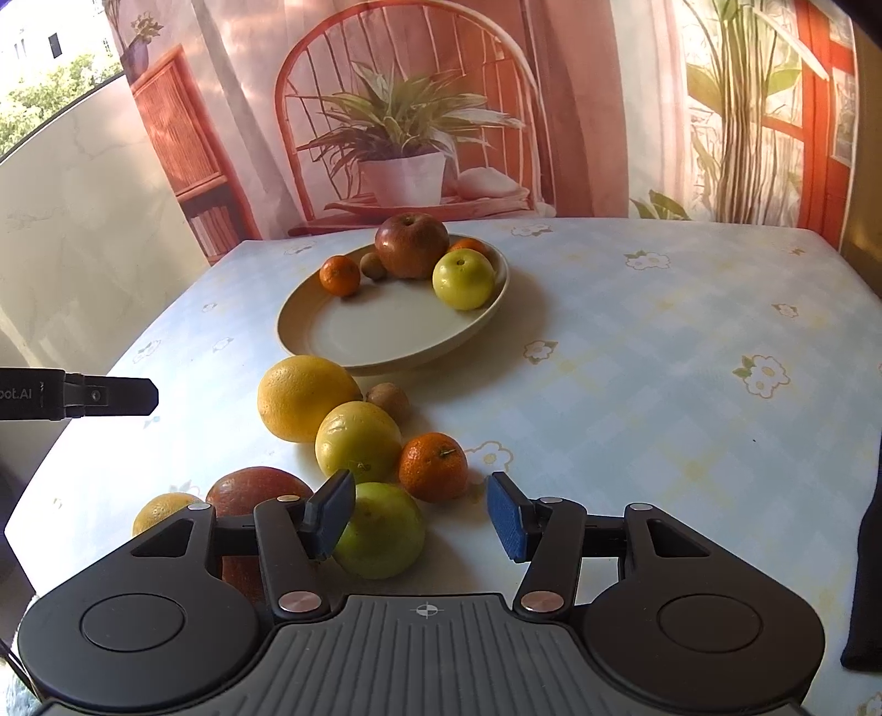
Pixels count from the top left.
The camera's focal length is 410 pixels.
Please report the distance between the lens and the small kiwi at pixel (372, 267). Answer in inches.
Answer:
14.9 inches.
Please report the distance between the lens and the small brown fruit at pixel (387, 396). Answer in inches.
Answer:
9.5 inches.
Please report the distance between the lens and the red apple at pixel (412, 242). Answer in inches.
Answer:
13.1 inches.
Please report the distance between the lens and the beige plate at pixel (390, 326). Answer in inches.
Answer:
12.9 inches.
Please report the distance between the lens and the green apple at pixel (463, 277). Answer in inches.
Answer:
11.5 inches.
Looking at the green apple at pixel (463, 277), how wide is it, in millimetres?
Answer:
46 millimetres.
